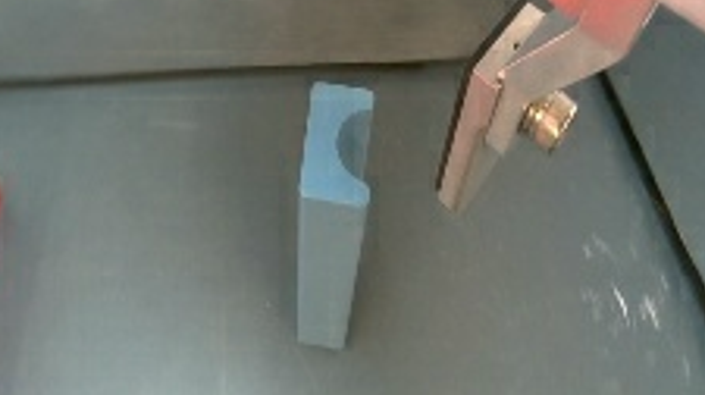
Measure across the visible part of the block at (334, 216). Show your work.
Real span ≈ 2.2 cm
Edge pixels: (298, 214), (364, 218)
Span in the image = √((364 - 298)² + (218 - 214)²) = 66 px
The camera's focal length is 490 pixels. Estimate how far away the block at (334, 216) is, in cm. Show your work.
Distance = focal length × real span / span in the image = 490 × 2.2 / 66 = 16.3 cm
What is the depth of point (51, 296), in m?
0.24
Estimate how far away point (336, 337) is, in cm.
23.0
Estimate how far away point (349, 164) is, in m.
0.20
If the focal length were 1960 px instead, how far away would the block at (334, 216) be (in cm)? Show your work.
Distance = focal length × real span / span in the image = 1960 × 2.2 / 66 = 65.3 cm
